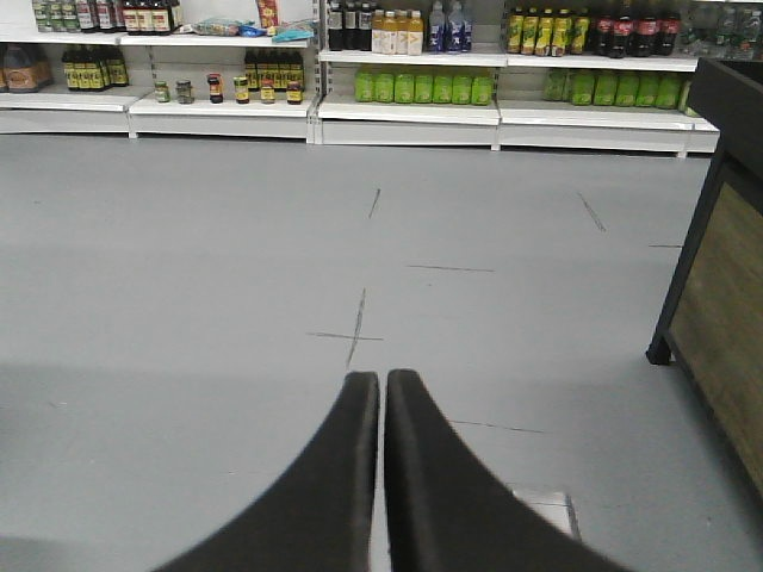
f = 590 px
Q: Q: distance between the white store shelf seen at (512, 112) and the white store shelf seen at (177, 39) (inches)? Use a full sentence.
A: The distance from the white store shelf seen at (512, 112) to the white store shelf seen at (177, 39) is 65.8 inches.
